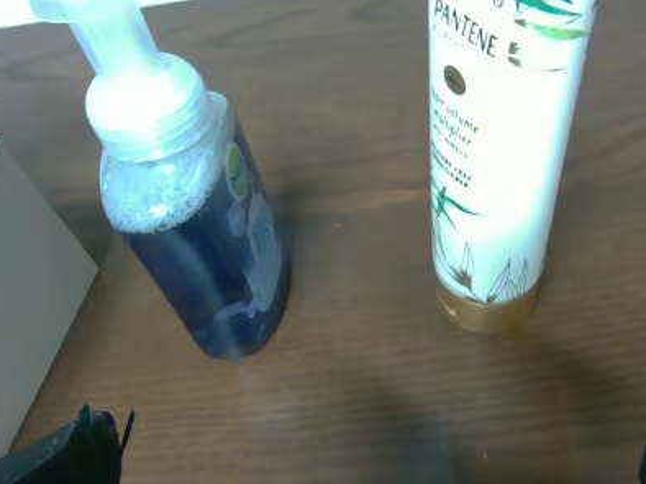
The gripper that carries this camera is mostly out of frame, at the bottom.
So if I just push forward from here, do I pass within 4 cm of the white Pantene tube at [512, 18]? No.
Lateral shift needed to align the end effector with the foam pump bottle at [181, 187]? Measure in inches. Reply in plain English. To line the gripper up with the foam pump bottle at [181, 187], it needs to move 2.8 in to the left.
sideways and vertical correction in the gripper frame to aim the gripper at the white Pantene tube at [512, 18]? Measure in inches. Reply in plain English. To center the white Pantene tube at [512, 18] on the tool axis, the gripper moves 1.3 in to the right and 2.8 in up.
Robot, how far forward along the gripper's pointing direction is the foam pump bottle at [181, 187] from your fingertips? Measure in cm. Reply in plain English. Projected onto the approach axis, the distance from the fingertips to the foam pump bottle at [181, 187] comes to 11.1 cm.
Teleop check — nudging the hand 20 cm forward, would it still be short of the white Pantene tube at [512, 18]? No.
